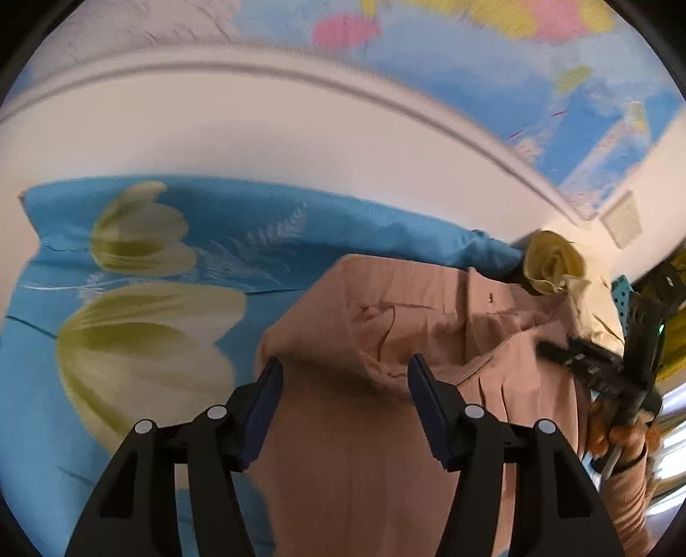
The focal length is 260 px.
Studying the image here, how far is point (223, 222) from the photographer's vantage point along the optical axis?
19.5 cm

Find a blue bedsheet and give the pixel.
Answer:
[51, 386]

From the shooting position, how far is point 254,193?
18.3cm

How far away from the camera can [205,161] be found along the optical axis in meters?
0.160

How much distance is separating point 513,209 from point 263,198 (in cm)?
26.1

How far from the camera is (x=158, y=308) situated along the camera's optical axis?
15.0 cm

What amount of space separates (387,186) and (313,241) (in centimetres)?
8.0

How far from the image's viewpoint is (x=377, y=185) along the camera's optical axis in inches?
8.18

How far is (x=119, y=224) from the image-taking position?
0.163 m

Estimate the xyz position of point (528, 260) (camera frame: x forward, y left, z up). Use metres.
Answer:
(0.293, -0.253, 0.049)

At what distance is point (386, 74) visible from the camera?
12.1 cm

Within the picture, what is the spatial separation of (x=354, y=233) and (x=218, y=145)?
136 millimetres

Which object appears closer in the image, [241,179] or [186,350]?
[186,350]

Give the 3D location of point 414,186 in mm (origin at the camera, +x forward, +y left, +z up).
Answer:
(212, -63, 96)

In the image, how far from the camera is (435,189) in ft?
0.709

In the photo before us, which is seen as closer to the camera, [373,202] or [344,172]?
[344,172]

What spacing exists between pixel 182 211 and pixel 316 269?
5.13 inches

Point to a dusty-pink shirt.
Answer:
(386, 317)

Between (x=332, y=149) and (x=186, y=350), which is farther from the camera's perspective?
(x=332, y=149)
